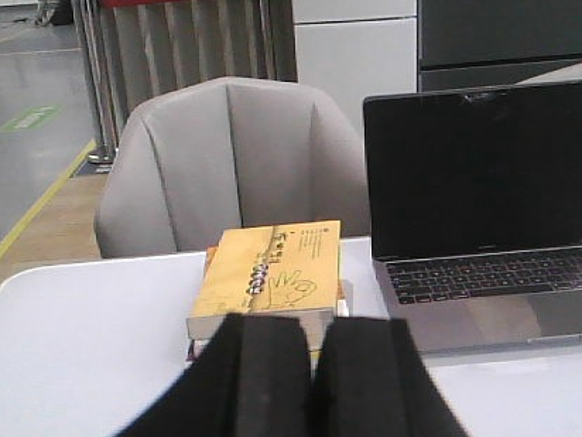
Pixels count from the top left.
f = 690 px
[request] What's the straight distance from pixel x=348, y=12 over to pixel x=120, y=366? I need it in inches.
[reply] ~109.6 in
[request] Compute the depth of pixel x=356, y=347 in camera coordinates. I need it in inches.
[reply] ~4.1 in
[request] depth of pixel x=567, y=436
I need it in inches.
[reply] ~22.4 in
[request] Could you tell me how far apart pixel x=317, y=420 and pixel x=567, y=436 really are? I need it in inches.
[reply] ~21.5 in
